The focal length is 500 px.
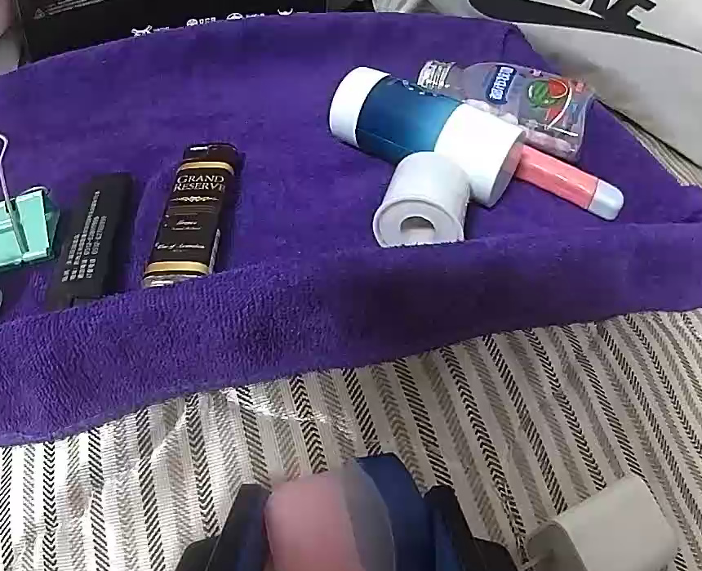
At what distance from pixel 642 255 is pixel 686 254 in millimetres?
26

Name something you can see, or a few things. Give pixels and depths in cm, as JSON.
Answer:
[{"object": "striped bedspread", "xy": [640, 426], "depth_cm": 14.0}]

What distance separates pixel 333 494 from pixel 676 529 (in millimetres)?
108

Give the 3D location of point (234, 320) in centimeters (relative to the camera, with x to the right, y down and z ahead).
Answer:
(-2.9, 0.8, 12.1)

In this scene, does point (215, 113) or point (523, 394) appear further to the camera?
point (215, 113)

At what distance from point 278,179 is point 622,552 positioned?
0.578 feet

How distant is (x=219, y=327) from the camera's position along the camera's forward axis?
121 mm

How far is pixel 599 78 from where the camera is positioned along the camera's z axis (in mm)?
272

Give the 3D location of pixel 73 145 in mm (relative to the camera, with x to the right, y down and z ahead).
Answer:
(-137, -76, 219)

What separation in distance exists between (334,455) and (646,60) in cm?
28.5

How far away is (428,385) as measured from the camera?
14.5 cm

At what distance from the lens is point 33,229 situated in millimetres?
163

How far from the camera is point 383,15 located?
0.271 metres

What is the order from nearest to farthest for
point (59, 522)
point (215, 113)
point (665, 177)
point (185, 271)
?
1. point (59, 522)
2. point (185, 271)
3. point (665, 177)
4. point (215, 113)

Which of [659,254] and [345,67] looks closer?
[659,254]

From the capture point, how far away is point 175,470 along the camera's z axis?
0.404ft

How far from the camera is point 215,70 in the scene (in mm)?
255

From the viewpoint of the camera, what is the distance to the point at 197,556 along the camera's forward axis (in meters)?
0.082
